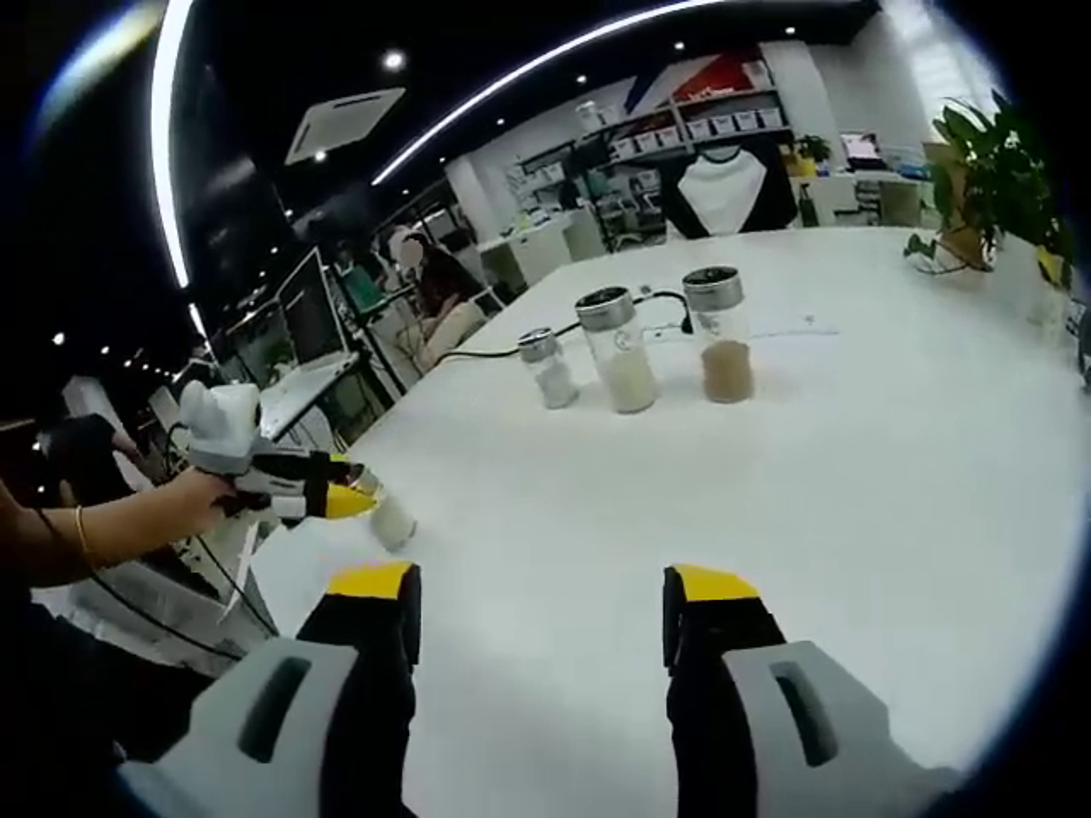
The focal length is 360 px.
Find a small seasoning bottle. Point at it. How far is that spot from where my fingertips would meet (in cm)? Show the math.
Where the fingertips would meet: at (570, 554), depth ~ 12.8 cm
Small seasoning bottle: at (539, 350), depth ~ 39.2 cm
Ahead = object depth - fingertip depth = 39.2 - 12.8 = 26.4 cm
Right of the fingertips ~ -1.3 cm
Down from the fingertips ~ -11.9 cm
Distance = sqrt(ahead**2 + right**2 + down**2) = sqrt(26.4**2 + (-1.3)**2 + (-11.9)**2) = 29.0 cm
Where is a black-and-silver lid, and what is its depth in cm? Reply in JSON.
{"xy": [713, 288], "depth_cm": 26.4}
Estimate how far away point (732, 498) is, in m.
0.234
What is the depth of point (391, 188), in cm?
459.0
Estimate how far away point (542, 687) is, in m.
0.173
